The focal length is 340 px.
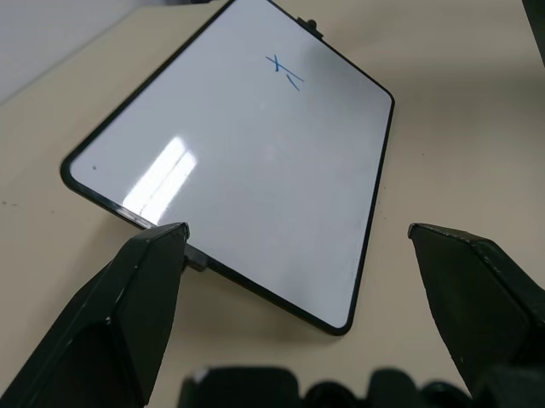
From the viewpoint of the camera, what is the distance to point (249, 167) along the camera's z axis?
0.24 m

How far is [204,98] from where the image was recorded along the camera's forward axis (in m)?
0.25

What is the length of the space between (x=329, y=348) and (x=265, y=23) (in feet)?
0.96

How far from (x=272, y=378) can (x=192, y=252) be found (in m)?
0.15

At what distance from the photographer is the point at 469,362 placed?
7.3 centimetres

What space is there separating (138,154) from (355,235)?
165 millimetres

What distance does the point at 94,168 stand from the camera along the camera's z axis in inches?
7.37

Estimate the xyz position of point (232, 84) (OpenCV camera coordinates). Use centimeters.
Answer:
(-3.1, -9.7, 26.5)

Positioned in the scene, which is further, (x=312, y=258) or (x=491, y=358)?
(x=312, y=258)

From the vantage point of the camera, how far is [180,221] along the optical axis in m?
0.20

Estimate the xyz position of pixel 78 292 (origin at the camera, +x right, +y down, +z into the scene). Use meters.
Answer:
(-0.037, 0.016, 0.064)

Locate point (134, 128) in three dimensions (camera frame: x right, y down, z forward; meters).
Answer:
(-0.085, -0.049, 0.210)

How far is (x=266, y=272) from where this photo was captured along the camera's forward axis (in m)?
0.21

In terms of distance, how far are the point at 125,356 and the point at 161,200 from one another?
0.475 feet

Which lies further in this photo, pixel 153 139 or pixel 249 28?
pixel 249 28

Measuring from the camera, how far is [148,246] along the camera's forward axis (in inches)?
2.96

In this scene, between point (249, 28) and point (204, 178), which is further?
point (249, 28)

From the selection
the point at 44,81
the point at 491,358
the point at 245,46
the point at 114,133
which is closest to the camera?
the point at 491,358

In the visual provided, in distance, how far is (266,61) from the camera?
0.977ft

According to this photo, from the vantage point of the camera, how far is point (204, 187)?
0.21 m

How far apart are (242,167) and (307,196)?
0.06 meters

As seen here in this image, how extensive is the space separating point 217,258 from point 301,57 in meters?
0.23

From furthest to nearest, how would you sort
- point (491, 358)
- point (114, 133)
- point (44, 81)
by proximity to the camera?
1. point (44, 81)
2. point (114, 133)
3. point (491, 358)
